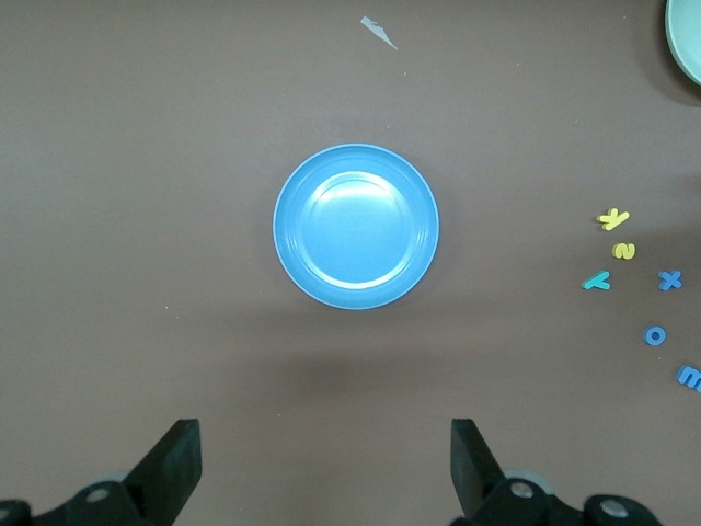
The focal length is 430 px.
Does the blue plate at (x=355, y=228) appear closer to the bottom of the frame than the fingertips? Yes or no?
No.
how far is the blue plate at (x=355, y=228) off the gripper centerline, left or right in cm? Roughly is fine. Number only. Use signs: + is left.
-1
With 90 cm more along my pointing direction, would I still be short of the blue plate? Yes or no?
No.
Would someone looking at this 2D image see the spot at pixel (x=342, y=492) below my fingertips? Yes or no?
Yes.
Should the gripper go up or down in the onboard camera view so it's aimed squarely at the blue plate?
up
